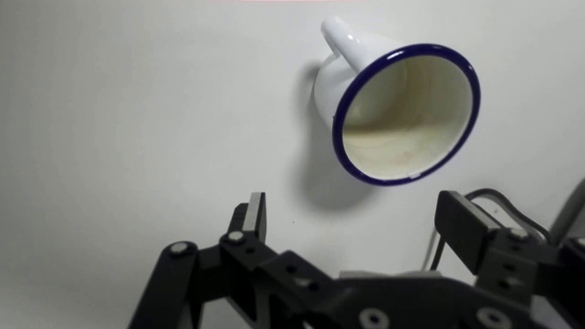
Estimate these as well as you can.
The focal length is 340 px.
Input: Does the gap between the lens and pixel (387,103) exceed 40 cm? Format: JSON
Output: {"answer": false}
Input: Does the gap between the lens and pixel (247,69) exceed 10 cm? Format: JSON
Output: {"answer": true}
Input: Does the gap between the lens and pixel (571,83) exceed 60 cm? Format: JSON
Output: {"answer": false}
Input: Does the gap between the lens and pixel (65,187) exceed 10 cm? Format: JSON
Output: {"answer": true}
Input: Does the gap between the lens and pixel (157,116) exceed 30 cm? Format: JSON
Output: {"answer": false}
